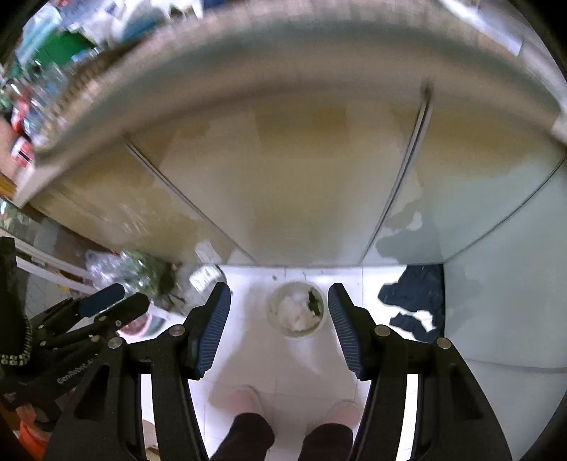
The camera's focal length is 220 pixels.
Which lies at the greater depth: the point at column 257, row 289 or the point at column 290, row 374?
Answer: The point at column 257, row 289.
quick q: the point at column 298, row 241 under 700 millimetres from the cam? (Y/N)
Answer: Y.
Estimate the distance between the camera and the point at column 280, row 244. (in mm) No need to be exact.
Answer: About 507 millimetres.
